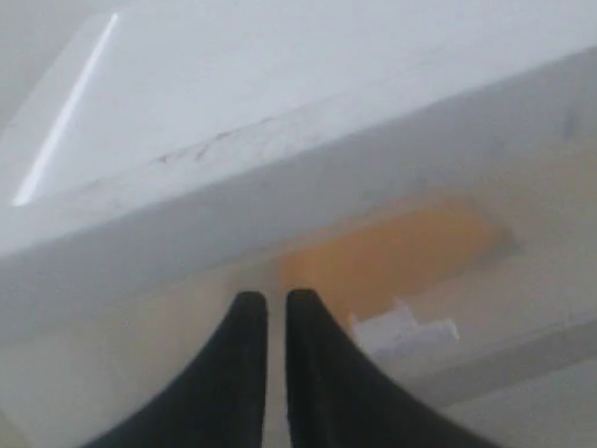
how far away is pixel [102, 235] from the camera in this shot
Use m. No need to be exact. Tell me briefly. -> Pixel [102, 235] appears at a camera distance of 0.11 meters.
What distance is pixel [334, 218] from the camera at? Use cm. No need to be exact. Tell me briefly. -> Seen from the camera, pixel [334, 218] lies at a depth of 11 centimeters.
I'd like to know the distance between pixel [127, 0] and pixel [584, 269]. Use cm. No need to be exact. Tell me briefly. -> The Euclidean distance from pixel [127, 0] to pixel [584, 269] measures 27 centimeters.
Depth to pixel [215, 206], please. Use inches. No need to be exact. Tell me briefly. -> The distance from the camera to pixel [215, 206] is 4 inches.
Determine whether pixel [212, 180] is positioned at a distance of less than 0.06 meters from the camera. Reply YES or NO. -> NO.
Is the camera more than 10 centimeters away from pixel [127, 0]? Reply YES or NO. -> YES.
